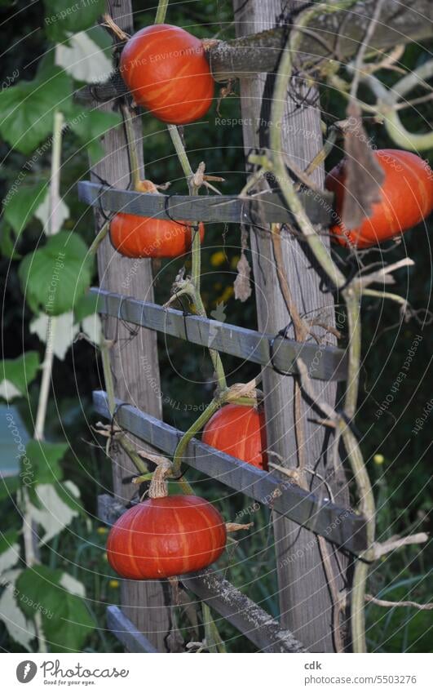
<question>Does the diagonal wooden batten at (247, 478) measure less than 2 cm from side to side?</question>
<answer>No.</answer>
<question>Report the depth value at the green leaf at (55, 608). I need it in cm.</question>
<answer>Approximately 176 cm.</answer>
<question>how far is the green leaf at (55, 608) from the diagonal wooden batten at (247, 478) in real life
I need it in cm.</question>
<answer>Approximately 33 cm.</answer>
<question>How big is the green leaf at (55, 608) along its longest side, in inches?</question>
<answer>Approximately 5 in.</answer>
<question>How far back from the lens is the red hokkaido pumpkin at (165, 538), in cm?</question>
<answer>Approximately 198 cm.</answer>
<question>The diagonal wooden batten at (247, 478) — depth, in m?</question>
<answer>Approximately 1.91 m.</answer>
